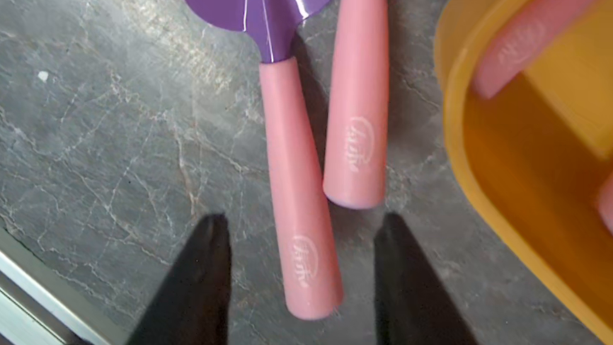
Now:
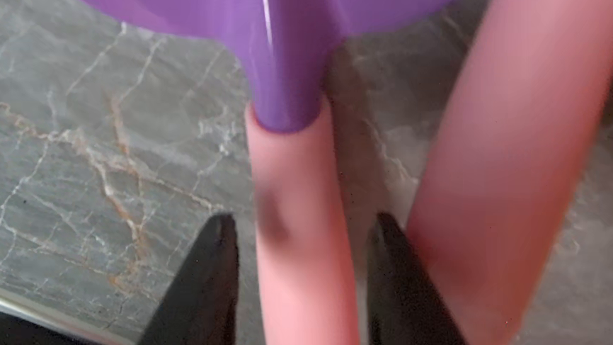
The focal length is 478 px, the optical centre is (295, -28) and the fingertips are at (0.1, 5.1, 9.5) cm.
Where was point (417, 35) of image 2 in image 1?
[326, 20]
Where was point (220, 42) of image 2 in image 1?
[246, 37]
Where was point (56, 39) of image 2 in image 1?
[172, 46]
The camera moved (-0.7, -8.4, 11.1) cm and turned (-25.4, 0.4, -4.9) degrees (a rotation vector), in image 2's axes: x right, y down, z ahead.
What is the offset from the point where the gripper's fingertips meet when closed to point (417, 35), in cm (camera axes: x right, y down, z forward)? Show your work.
In image 1: (326, 20)
Lens distortion: small
Corrected for the turn = (326, 20) rotated by (25.4, -0.4, 4.9) degrees = (329, -196)
Disparity in y = -196 - 35 = -231 px
Pixels from centre = -196 - (-28) = -168 px
Depth = (focal length * move down - pixels from centre * move ahead) / disparity = (478 * (-8.4) - (-168) * 11.1) / (-231) = (-4015.2 - (-1864.8)) / (-231) = -2150.4 / (-231) = 9.3 cm
Right of the camera = (x - centre x) * depth / focal length = (417 - 295) * 9.3 / 478 = 2.4 cm
Down from the camera = (y - centre y) * depth / focal length = (35 - (-28)) * 9.3 / 478 = 1.2 cm
Offset = (right, down, depth) - fingertips = (2.4, 1.2, 9.3) - (0.1, 5.1, 9.5) = (2.3, -3.9, -0.2) cm
Between the fingers? no
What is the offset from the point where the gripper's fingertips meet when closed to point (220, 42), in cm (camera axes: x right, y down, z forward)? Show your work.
In image 1: (246, 37)
Lens distortion: small
Corrected for the turn = (246, 37) rotated by (25.4, -0.4, 4.9) degrees = (244, -185)
Disparity in y = -185 - 42 = -227 px
Pixels from centre = -185 - (-28) = -157 px
Depth = (focal length * move down - pixels from centre * move ahead) / disparity = (478 * (-8.4) - (-157) * 11.1) / (-227) = (-4015.2 - (-1742.7)) / (-227) = -2272.5 / (-227) = 10.0 cm
Right of the camera ~ -1.6 cm
Down from the camera ~ 1.3 cm
Offset = (right, down, depth) - fingertips = (-1.6, 1.3, 10.0) - (0.1, 5.1, 9.5) = (-1.7, -3.8, 0.5) cm
Between the fingers? no
